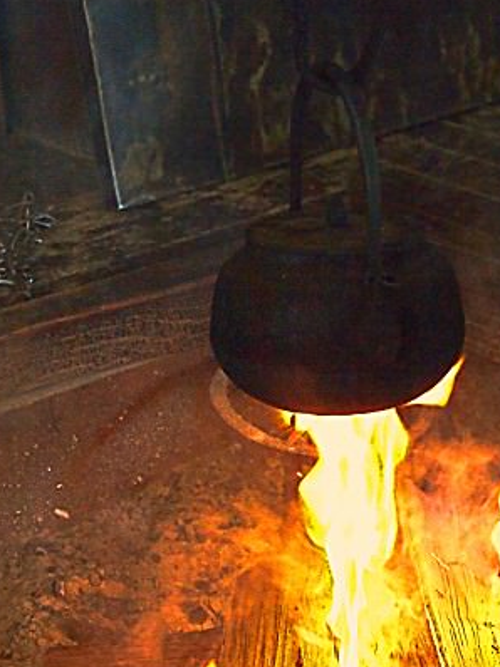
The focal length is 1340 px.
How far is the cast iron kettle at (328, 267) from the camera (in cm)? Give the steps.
Edge pixels: (335, 65), (335, 417)
True span ≈ 37.0 cm
Apparent span = 417 − 65 = 352 px
Depth = focal length × true span ÷ apparent span = 1340 × 37.0 ÷ 352 = 140.9 cm
